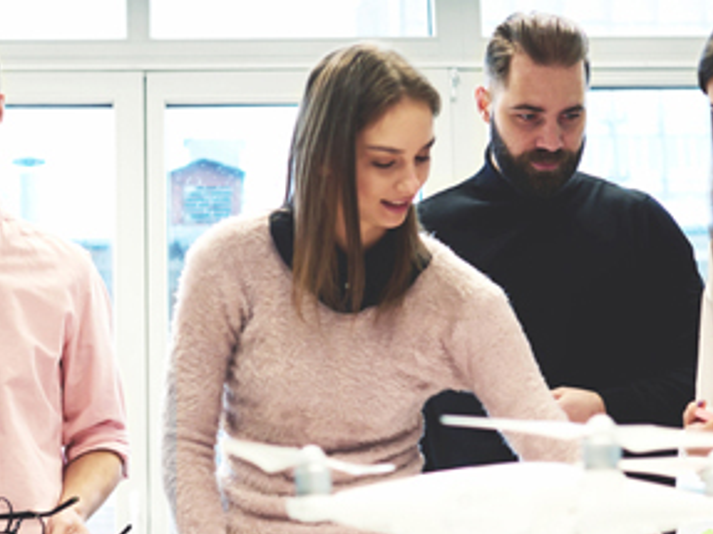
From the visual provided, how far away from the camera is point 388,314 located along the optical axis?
1896mm

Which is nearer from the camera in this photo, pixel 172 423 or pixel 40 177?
pixel 172 423

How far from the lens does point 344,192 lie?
190 centimetres

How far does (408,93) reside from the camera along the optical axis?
1.90 m

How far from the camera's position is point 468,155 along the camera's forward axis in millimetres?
3975

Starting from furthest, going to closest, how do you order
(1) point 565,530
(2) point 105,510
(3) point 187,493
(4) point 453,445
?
(2) point 105,510, (4) point 453,445, (3) point 187,493, (1) point 565,530

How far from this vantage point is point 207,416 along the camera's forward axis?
1866 mm

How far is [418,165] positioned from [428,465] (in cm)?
64

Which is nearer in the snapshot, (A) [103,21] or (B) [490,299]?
(B) [490,299]

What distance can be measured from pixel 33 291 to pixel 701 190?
2.19 metres

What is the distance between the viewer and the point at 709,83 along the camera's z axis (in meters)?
2.06

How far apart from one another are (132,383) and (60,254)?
45.8 inches

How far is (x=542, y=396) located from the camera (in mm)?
1825

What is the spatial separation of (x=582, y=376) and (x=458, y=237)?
12.1 inches

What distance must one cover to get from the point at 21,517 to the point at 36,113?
186 cm

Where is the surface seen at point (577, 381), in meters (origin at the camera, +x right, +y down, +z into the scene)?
(0.35, 0.18, 2.43)

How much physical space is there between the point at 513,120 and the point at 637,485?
1490 mm

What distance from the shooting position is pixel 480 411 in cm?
231

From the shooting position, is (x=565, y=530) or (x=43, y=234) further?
(x=43, y=234)

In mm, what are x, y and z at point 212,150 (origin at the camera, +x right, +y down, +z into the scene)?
(-379, -307, 3920)

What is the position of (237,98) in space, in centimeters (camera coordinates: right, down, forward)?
(-31, -44, 393)

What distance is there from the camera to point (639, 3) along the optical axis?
13.9 ft

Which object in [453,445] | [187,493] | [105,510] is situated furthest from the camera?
[105,510]
